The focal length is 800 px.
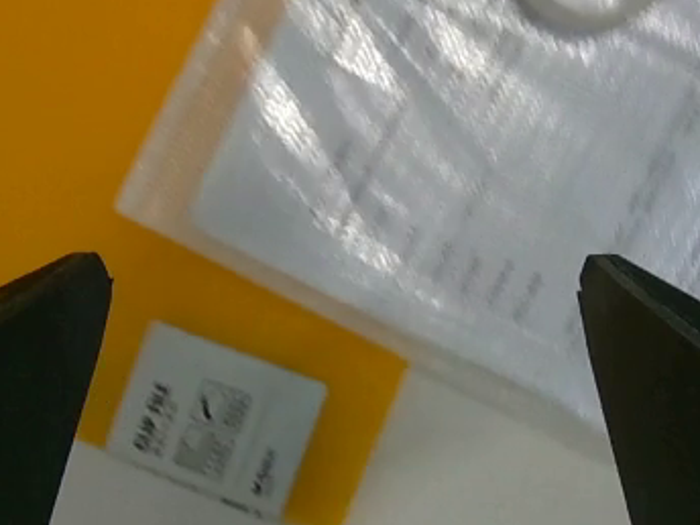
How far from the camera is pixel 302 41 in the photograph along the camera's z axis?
281 mm

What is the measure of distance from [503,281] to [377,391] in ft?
0.207

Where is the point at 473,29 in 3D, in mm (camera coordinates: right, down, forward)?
(44, -83, 276)

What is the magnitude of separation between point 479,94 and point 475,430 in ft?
0.416

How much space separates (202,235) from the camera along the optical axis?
29.4 centimetres

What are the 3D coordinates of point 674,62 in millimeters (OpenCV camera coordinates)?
(116, -71, 274)

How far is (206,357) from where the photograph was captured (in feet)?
0.989

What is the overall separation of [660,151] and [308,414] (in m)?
0.161

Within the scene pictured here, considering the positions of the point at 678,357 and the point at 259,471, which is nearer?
the point at 678,357

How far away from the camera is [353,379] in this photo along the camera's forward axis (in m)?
0.304

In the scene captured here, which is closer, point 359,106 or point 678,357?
point 678,357

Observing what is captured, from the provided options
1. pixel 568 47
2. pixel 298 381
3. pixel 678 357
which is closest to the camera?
pixel 678 357

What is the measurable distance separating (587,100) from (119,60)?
17.1 cm

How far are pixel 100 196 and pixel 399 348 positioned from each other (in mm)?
125

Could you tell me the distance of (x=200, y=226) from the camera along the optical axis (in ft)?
0.963

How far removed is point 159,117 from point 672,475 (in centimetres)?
22.8

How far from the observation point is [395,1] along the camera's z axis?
276mm

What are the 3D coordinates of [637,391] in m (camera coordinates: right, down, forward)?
(0.043, 0.019, 0.121)

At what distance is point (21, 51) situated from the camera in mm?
290

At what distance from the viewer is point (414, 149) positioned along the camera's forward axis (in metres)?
0.285

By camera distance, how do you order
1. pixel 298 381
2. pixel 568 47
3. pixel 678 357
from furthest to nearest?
pixel 298 381 → pixel 568 47 → pixel 678 357

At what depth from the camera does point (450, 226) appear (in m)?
0.290
